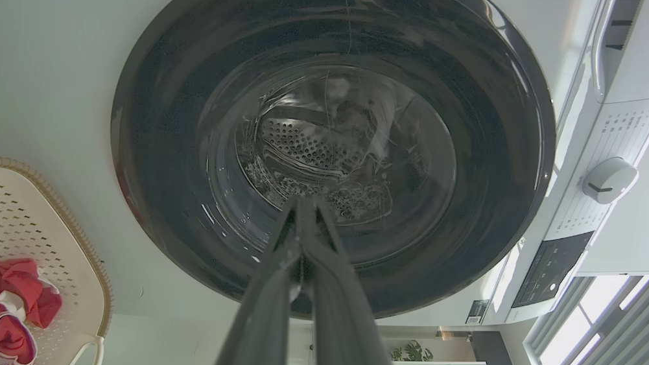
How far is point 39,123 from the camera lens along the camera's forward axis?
365 mm

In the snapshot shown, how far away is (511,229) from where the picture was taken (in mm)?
384

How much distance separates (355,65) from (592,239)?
1.440 feet

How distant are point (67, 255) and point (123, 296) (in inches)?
7.21

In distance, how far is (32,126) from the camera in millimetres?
367

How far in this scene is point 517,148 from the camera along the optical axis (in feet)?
1.092

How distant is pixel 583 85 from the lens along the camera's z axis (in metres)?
0.334

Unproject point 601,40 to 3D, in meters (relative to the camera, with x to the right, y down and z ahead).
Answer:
(0.258, -0.132, 0.304)

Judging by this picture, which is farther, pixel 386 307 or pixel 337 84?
pixel 386 307

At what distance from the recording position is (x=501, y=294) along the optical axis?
20.22 inches

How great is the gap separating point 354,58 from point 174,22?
17.4 centimetres

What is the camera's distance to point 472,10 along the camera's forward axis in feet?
0.902

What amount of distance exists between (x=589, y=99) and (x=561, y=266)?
0.282m

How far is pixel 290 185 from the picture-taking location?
1.484ft

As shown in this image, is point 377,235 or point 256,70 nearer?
point 256,70

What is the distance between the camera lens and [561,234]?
0.460 meters

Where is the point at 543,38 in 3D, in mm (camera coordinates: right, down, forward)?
(197, -130, 296)

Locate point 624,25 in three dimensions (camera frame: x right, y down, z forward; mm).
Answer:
(278, -146, 301)

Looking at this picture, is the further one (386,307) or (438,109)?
(386,307)

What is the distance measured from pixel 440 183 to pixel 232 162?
26.4 centimetres

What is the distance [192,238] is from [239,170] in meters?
0.121
